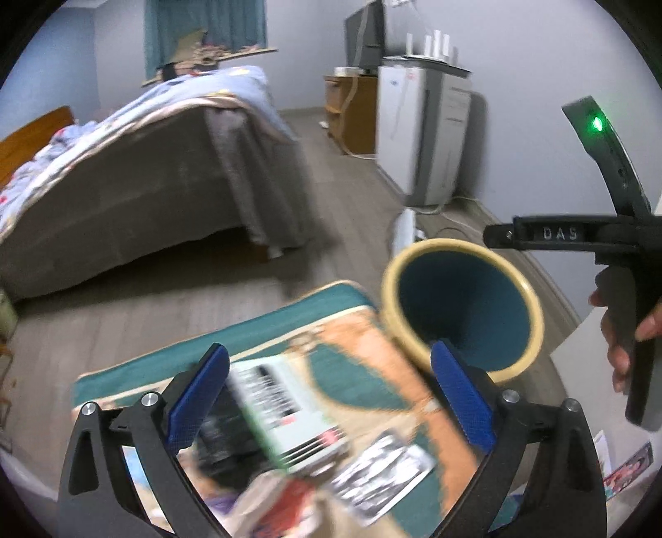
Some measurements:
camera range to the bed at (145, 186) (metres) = 0.505
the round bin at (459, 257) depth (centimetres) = 40.7
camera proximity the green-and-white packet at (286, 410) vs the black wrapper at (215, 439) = black wrapper
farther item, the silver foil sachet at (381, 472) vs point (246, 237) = point (246, 237)
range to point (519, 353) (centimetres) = 28.0
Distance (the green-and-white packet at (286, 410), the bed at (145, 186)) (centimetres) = 63.4
